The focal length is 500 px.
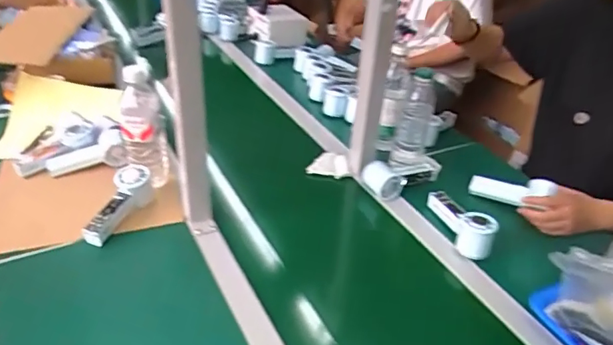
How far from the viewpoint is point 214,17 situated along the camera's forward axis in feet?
4.894

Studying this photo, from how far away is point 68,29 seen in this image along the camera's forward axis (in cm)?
138.2

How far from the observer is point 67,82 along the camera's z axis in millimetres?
1087

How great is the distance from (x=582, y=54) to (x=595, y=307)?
0.619 m

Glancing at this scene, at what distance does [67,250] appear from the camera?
31.69 inches

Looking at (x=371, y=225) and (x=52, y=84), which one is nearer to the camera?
(x=371, y=225)

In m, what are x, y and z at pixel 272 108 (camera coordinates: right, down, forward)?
(-0.082, -0.158, 1.227)

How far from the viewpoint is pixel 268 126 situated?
1267mm

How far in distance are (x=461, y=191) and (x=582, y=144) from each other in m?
0.280

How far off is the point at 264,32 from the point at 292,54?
0.319ft

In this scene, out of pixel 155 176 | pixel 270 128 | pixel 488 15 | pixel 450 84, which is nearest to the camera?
pixel 155 176

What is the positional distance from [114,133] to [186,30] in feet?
1.308

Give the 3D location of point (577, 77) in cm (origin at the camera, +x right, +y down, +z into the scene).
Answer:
(58.2, -20.4, 107.6)

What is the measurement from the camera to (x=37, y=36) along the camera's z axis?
1343 mm

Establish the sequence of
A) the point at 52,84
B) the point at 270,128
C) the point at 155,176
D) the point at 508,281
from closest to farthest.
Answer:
the point at 508,281, the point at 155,176, the point at 52,84, the point at 270,128

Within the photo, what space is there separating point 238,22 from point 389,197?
0.807 metres

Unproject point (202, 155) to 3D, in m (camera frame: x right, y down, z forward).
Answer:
(-0.159, -0.027, 0.769)

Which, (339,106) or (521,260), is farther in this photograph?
(339,106)

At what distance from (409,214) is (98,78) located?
2.462 ft

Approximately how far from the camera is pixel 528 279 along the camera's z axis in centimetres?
73.7

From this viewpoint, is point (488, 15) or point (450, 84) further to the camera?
point (488, 15)

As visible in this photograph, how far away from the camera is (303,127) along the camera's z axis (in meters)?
1.125

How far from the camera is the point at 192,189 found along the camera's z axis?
81.8cm
